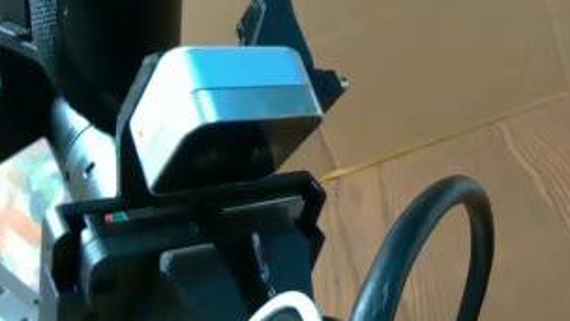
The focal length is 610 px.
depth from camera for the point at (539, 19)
It's roughly 0.870 meters from the lens.
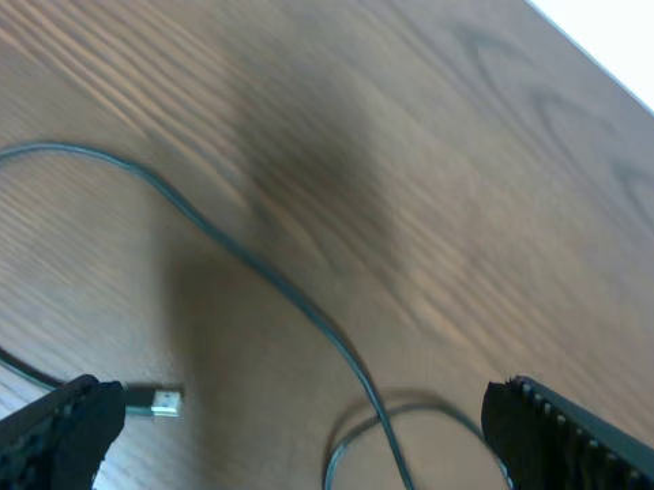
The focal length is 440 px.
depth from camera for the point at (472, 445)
It's roughly 0.301 meters from the lens.
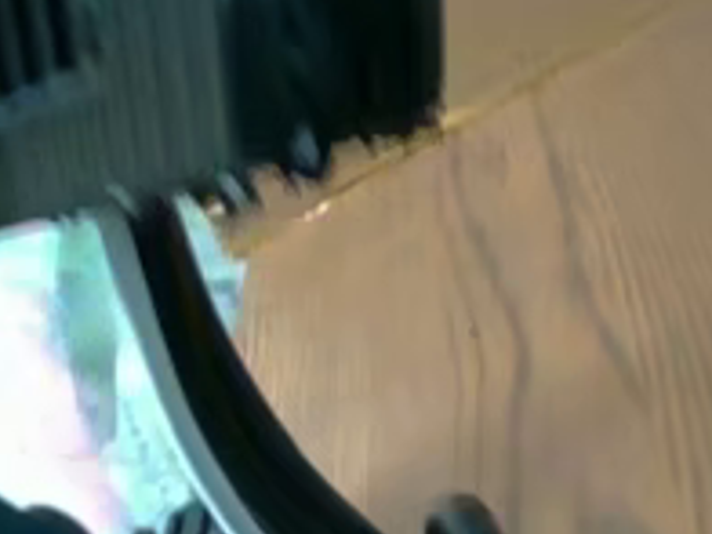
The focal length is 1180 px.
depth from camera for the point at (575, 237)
It's roughly 0.673 meters from the lens.
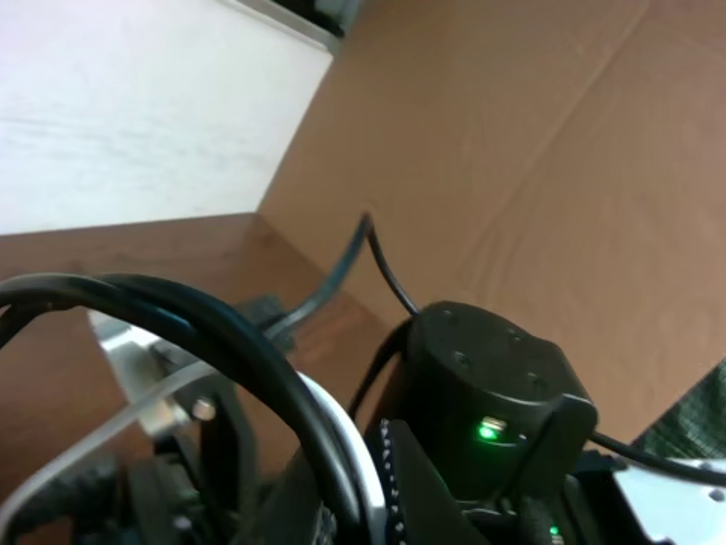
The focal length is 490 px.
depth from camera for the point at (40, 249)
It's roughly 0.613 meters from the lens.
